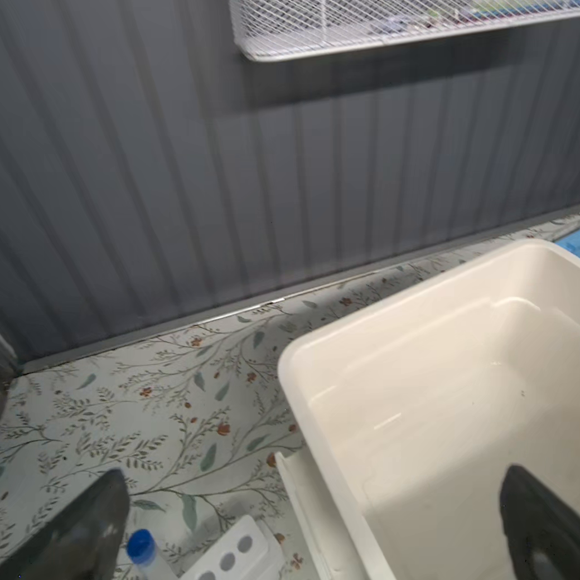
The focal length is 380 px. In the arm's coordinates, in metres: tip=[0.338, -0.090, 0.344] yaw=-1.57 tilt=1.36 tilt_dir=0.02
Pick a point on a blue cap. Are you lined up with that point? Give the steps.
Blue cap: pixel (142, 545)
Going straight down, the gripper lands: below the picture
Offset right in the picture ≈ -0.119 m
Offset up in the picture ≈ 0.042 m
Picture right, in the arm's axes = (cos(yaw), sin(yaw)) = (cos(-1.57), sin(-1.57)) = (0.001, -1.000)
Picture up, in the arm's axes = (-sin(yaw), cos(yaw)) = (1.000, 0.001)
Move = offset right × picture right + offset up × picture up = -0.119 × (0.001, -1.000) + 0.042 × (1.000, 0.001) = (0.042, 0.119) m
Target = tip + move = (0.338, -0.090) + (0.042, 0.119) = (0.380, 0.029) m
Distance to move = √(0.042² + 0.119²) = 0.126 m
Lined up (within 0.02 m)? 0.126 ≥ 0.02, so no
